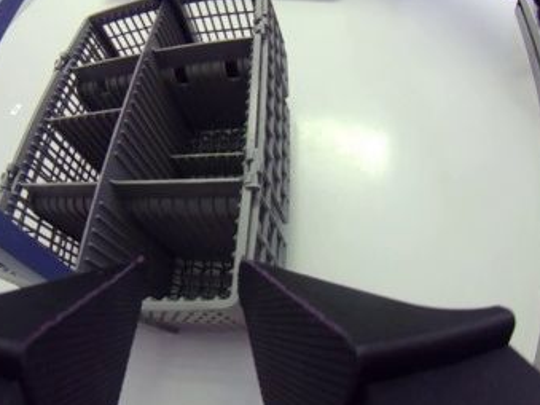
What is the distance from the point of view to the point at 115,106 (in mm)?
242

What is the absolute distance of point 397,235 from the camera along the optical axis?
9.94 inches

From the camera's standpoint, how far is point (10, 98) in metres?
0.40

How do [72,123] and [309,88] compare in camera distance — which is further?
[309,88]

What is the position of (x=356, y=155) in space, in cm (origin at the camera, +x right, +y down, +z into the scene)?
(7.1, -3.7, 28.6)

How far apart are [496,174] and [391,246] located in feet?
0.38

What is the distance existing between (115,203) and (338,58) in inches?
10.31

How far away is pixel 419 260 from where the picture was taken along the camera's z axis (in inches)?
9.52

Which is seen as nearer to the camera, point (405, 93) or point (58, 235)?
point (58, 235)

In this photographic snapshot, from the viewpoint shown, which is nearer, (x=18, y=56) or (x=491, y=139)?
(x=491, y=139)

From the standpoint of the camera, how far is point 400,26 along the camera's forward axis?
0.35m

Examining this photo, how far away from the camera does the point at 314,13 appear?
0.37 m

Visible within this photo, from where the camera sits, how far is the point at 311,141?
29.8cm

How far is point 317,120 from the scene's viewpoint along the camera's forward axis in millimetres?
306

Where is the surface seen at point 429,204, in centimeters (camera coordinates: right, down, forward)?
(12.3, 0.4, 25.9)

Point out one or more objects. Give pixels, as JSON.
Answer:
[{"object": "grey mesh basket", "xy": [161, 107]}]

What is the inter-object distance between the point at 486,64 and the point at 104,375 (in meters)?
0.40

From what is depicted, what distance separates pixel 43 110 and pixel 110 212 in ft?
0.34
